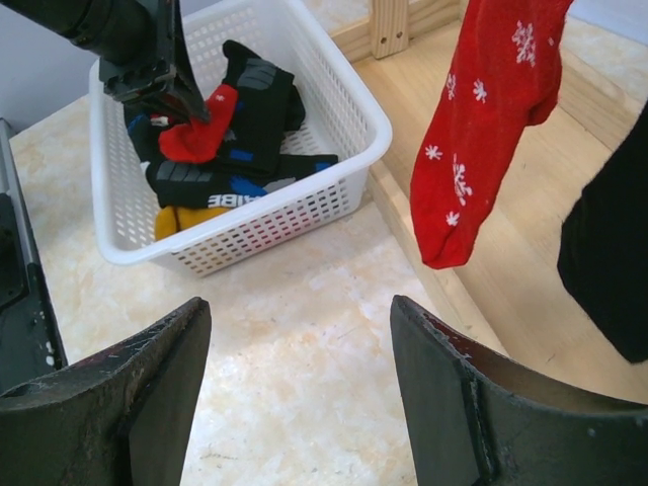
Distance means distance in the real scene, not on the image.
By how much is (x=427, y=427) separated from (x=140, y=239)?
1.168ft

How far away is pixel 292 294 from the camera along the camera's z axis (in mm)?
414

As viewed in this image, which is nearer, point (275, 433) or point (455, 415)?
point (455, 415)

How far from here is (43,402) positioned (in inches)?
2.40

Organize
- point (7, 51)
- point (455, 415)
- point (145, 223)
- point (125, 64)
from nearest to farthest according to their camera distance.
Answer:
point (455, 415)
point (125, 64)
point (145, 223)
point (7, 51)

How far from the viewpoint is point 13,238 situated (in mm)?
527

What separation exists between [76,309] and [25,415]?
471mm

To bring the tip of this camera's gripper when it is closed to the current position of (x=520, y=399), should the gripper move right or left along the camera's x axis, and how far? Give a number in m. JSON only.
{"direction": "right", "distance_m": 0.038}

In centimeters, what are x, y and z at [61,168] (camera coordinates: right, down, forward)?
(-37.1, -10.5, 60.4)

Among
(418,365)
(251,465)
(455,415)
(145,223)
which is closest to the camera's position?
(455,415)

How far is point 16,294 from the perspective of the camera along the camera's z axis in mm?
475

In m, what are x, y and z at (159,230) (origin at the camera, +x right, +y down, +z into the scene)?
(-0.160, -0.012, 0.419)

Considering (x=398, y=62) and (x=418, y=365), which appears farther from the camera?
(x=398, y=62)

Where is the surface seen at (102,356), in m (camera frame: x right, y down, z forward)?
(-0.047, 0.024, 0.092)

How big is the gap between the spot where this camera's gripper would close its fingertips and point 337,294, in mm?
258

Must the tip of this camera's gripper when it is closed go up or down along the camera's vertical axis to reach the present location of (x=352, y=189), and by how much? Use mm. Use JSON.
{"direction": "up", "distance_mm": 70}

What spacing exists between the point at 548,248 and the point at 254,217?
0.251m

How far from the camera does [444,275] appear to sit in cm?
33.4

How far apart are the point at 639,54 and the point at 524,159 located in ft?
0.678

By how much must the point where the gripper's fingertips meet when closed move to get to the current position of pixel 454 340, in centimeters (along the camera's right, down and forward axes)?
(3.8, 0.1, -4.6)

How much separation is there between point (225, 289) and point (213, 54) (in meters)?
0.320

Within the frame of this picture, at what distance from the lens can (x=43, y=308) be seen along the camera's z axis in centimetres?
47.1

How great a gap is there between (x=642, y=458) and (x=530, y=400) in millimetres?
22

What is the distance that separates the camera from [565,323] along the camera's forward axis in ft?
1.125

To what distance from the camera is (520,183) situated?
423 millimetres

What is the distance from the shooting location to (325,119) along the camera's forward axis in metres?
0.495
